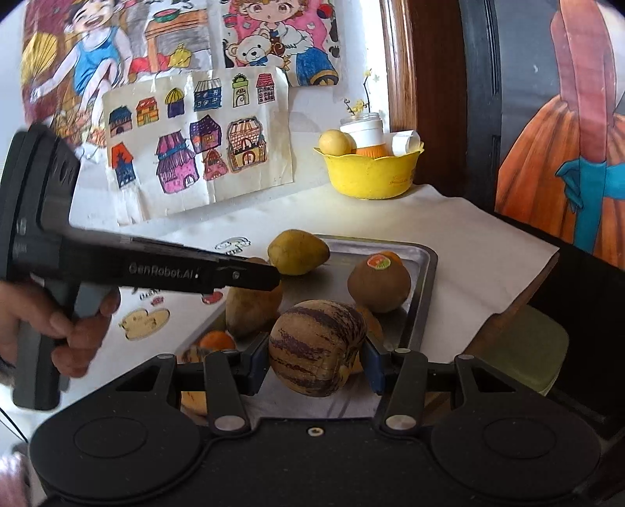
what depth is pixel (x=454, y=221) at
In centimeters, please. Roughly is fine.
The camera is 44 centimeters from pixel (x=454, y=221).

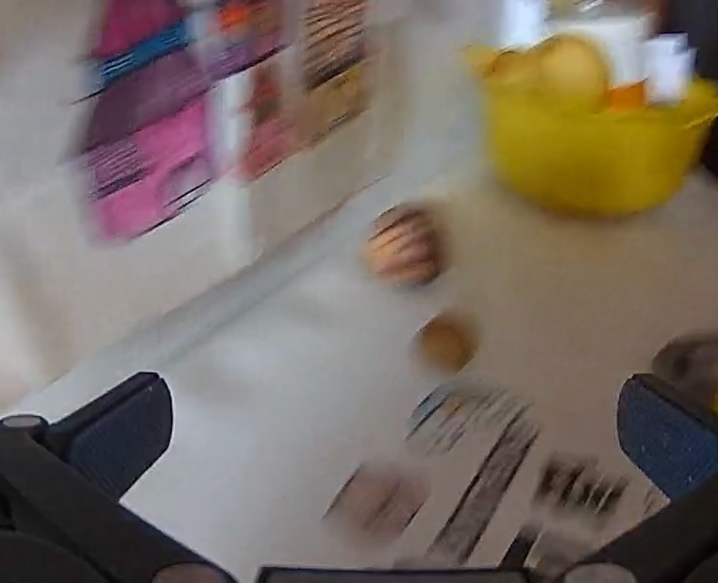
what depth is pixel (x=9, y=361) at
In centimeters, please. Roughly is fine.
The camera is 23 centimeters from pixel (x=9, y=361).

